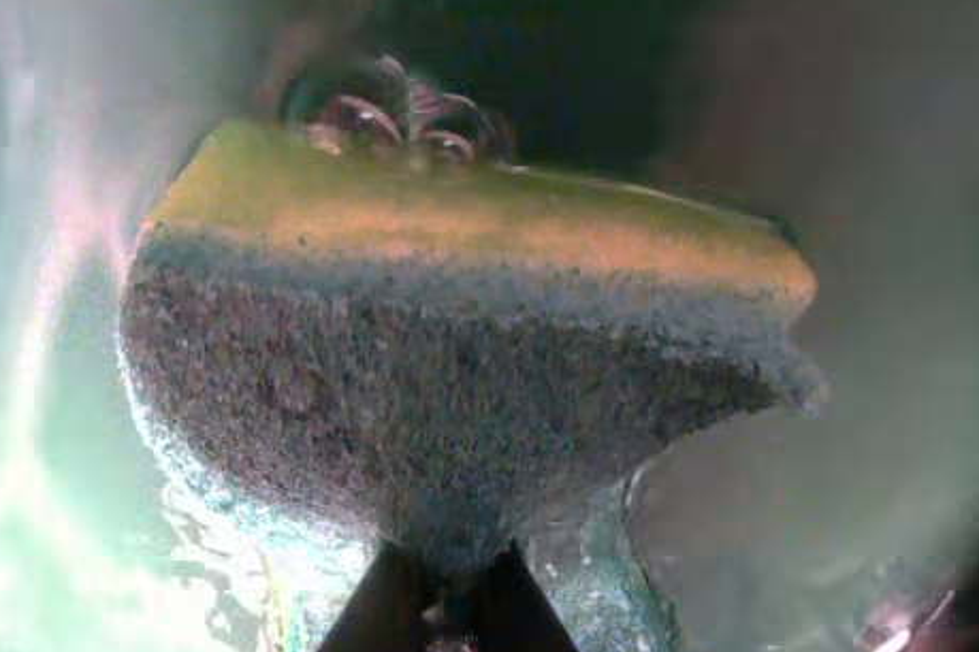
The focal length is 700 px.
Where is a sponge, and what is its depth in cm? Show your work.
Pixel: (423, 339)
Endpoints: (120, 313), (732, 413)
Apparent size = √((732 − 120)² + (413 − 313)²) = 620 px
Actual size ≈ 7.1 cm
Distance from the camera = focal length × actual size ÷ apparent size = 700 × 7.1 ÷ 620 = 8.0 cm
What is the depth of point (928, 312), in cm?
8.8
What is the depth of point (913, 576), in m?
0.11
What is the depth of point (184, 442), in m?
0.09
